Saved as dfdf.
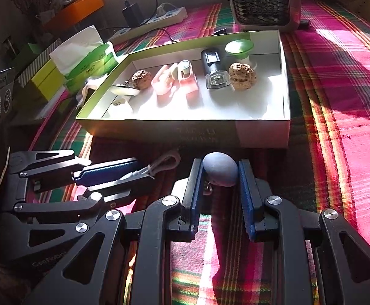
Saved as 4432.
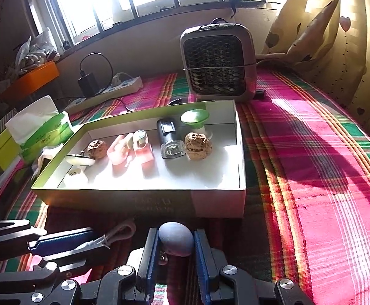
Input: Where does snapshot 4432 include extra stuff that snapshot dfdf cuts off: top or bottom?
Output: top
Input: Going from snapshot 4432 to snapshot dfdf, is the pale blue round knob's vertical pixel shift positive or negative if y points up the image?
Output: positive
